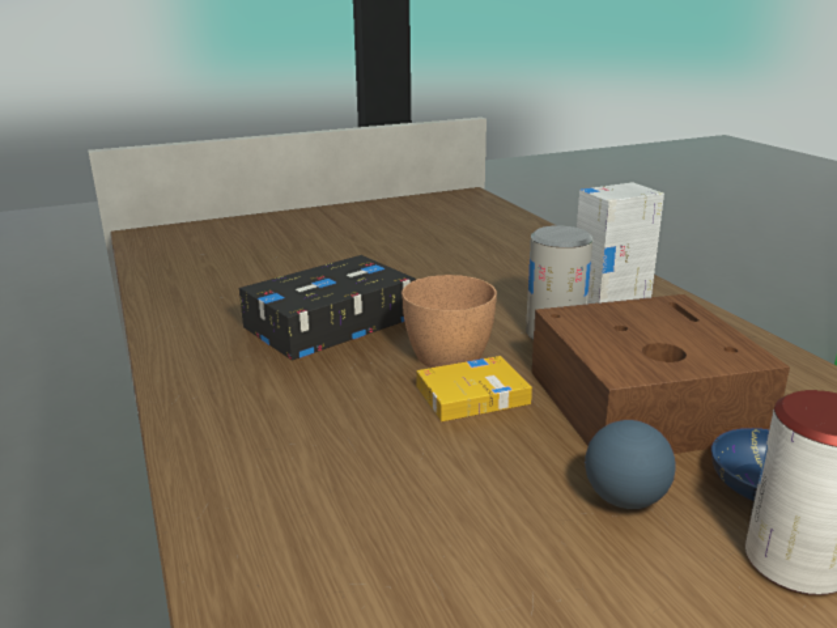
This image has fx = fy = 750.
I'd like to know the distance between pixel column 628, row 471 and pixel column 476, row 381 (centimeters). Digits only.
21.0
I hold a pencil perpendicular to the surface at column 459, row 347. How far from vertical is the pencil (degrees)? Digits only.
77
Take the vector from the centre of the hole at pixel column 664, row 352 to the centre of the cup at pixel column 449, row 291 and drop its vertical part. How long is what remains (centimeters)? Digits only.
23.1
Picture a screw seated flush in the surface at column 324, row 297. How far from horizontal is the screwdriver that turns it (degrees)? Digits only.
89
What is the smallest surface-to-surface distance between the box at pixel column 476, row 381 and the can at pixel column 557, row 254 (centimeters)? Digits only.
7.8
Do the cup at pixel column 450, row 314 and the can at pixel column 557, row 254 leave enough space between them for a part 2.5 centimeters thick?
Yes
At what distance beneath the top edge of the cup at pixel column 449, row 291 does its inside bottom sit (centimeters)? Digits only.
6.9
